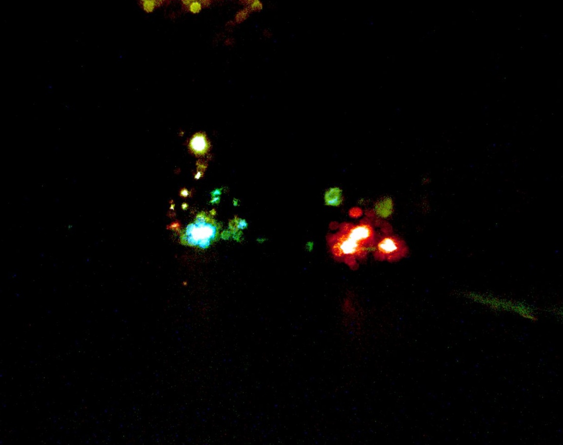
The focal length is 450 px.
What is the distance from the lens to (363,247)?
14.0 meters

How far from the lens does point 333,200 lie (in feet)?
84.7

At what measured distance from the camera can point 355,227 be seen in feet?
80.9

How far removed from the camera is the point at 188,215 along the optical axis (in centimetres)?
4015

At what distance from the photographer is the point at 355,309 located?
9.12m

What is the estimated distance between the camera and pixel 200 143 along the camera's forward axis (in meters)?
37.3

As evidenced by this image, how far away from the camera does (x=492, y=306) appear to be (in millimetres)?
7188

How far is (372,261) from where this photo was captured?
13.9 m
